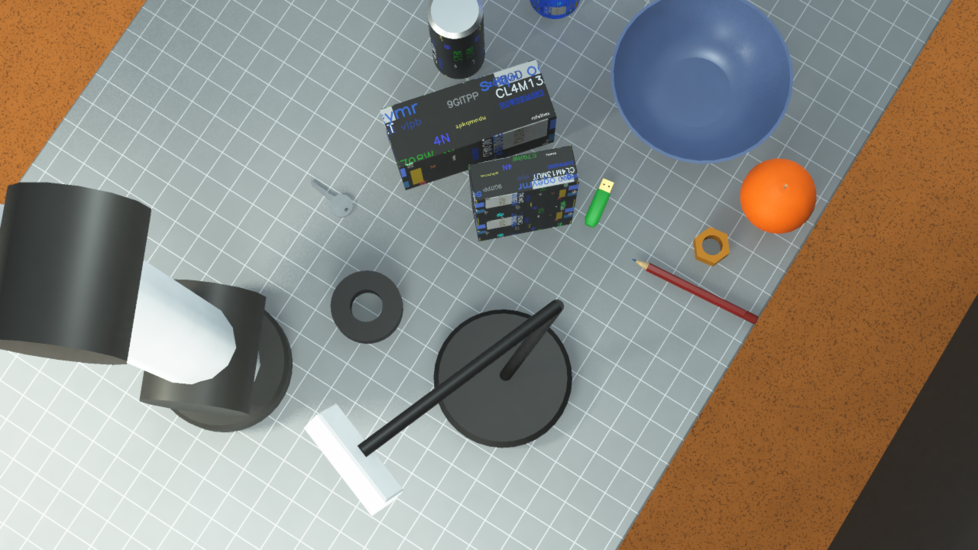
Seen from the camera, the nut at pixel 717,237 lies at a depth of 1.6 meters.
The box at pixel 523,192 and the bowl at pixel 701,78 are 0.3 meters apart.
From the look of it, pixel 202,367 is 1.4 meters from the camera.
The camera depth at the box at pixel 523,192 is 1.4 meters.
Along the camera's viewing axis, the bowl at pixel 701,78 is 1.6 meters out.
The camera is separated from pixel 734,179 by 1.6 meters.
The vector from pixel 202,367 to the nut at pixel 717,237 has a length of 0.5 meters.
The distance from the camera to pixel 63,10 is 2.6 meters.
